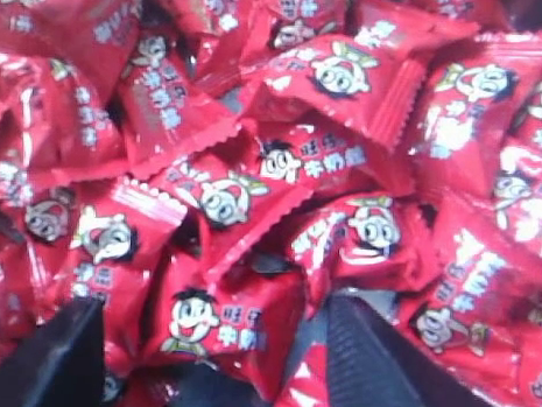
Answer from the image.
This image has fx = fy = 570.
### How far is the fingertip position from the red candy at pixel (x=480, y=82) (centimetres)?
8.0cm

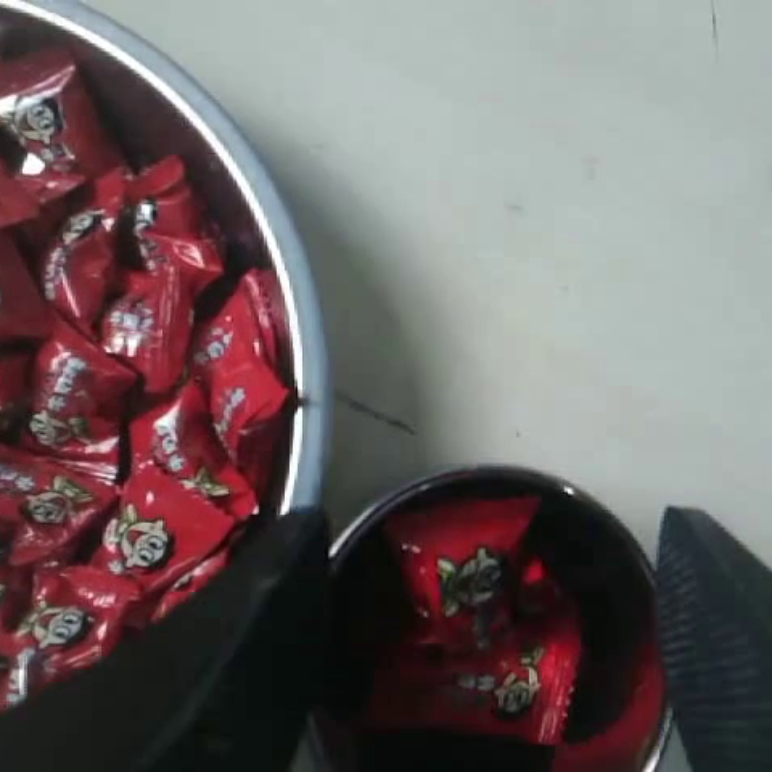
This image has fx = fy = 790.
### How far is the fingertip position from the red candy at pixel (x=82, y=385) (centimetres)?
13.0cm

